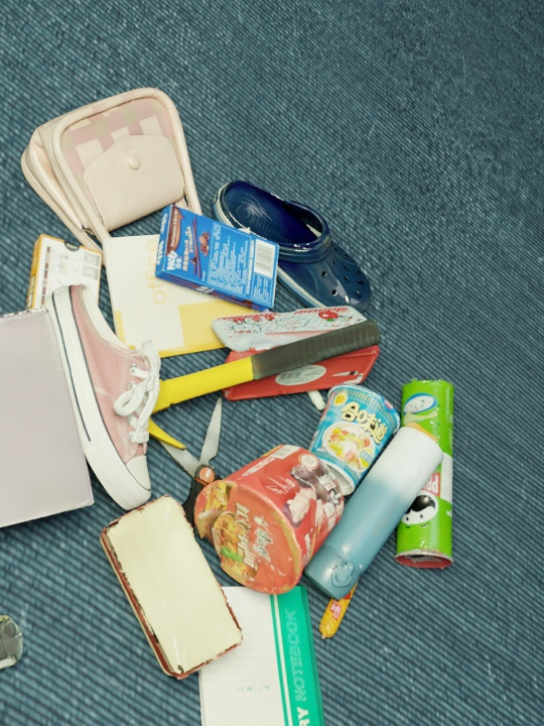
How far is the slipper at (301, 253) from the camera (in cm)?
121.1
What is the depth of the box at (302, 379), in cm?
113.3
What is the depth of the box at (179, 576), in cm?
93.0
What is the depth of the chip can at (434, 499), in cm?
117.4
